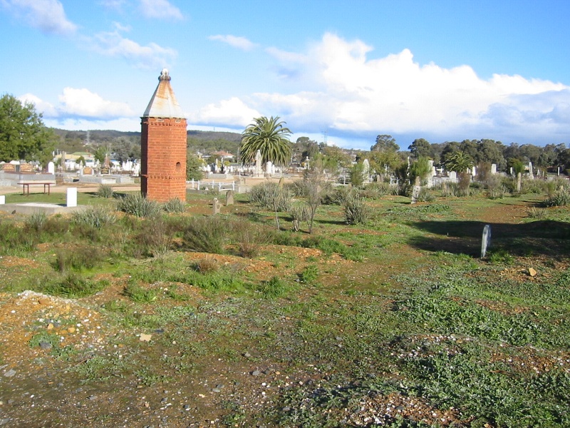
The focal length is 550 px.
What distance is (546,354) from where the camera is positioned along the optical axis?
19.5 ft

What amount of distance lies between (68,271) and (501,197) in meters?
27.9

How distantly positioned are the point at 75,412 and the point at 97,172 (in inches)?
1957

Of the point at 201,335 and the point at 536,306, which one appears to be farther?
the point at 536,306

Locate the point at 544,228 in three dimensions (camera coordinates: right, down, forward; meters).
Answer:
(7.91, 0.44, 16.61)

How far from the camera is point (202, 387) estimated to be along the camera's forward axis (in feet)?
17.1

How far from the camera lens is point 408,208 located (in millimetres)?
24250

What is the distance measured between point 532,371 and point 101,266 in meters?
7.56

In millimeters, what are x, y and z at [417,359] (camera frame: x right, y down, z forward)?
(1403, 1546, 5789)

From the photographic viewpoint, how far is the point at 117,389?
516 cm

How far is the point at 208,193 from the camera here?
2878cm

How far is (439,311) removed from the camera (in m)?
7.74

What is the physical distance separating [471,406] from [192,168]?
119 feet

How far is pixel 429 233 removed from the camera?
1683 cm

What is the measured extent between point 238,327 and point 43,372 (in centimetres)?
242

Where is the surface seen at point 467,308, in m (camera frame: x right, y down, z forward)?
(2.61, 1.35, 7.82)

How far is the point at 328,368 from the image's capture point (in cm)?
569

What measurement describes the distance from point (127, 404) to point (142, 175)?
1672 cm

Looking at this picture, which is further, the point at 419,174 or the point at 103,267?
the point at 419,174

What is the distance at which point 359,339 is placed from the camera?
6.66m

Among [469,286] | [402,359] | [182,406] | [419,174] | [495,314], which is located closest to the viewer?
[182,406]

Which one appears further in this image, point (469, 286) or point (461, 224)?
point (461, 224)

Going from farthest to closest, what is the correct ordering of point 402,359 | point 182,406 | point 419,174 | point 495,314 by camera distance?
1. point 419,174
2. point 495,314
3. point 402,359
4. point 182,406
